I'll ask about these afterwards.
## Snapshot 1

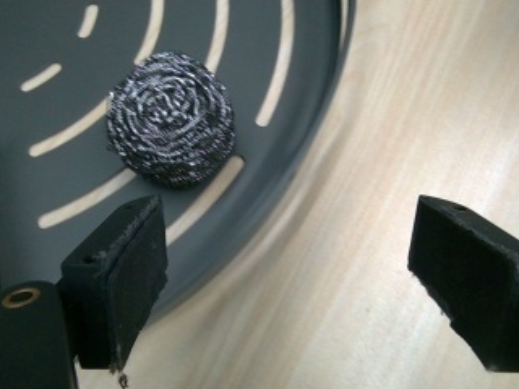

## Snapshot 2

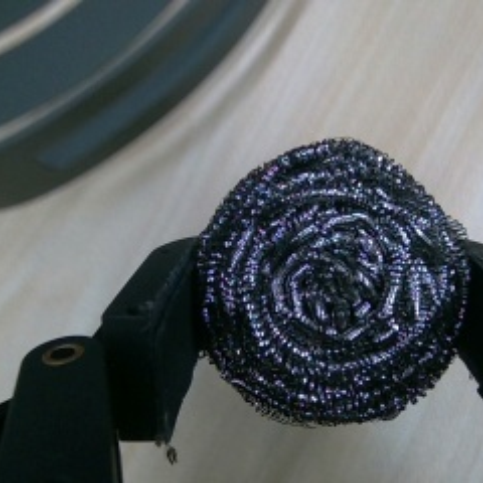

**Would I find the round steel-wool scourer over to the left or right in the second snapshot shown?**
Right

